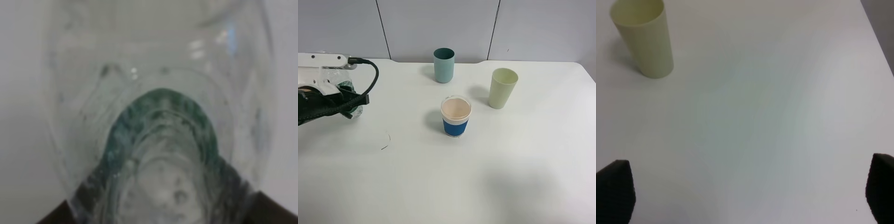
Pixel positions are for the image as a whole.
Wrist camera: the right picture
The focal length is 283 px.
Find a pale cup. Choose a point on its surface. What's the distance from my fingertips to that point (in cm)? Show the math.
Where the fingertips would meet: at (752, 183), depth: about 12.0 cm
Pale cup: at (642, 40), depth: about 38.1 cm
Forward = object depth - fingertip depth = 38.1 - 12.0 = 26.1 cm
Right of the fingertips: about -14.0 cm
Down from the fingertips: about -12.6 cm
Total distance = sqrt(forward^2 + right^2 + down^2) = sqrt(26.1^2 + (-14.0)^2 + (-12.6)^2) = 32.2 cm
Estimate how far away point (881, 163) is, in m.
0.114
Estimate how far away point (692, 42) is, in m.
0.523
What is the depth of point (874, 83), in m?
0.491
